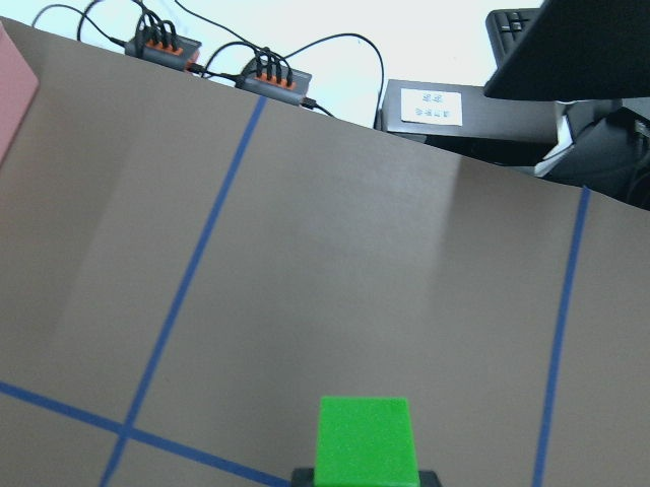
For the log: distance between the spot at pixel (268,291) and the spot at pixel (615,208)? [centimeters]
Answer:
about 41 cm
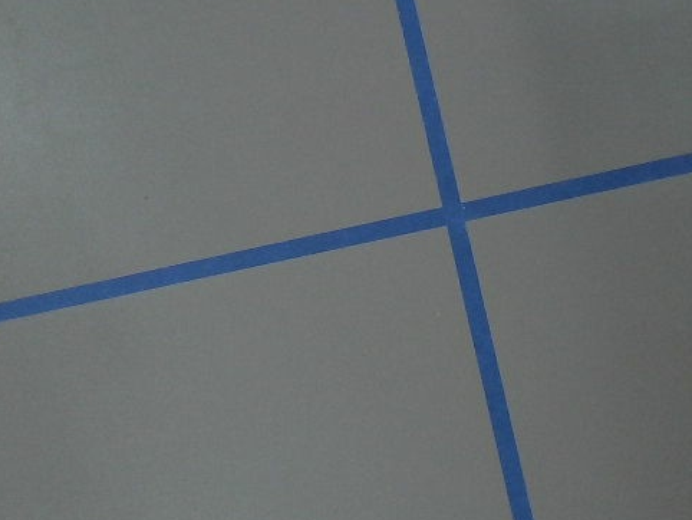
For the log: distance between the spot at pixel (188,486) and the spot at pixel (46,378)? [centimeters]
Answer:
about 9 cm
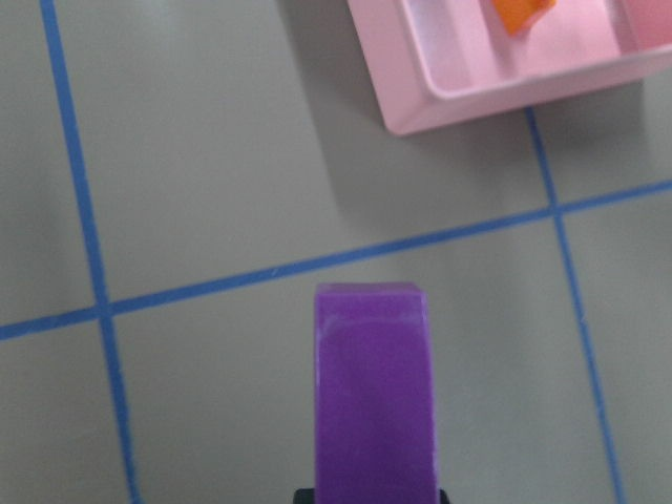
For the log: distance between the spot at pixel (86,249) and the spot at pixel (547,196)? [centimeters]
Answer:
about 40 cm
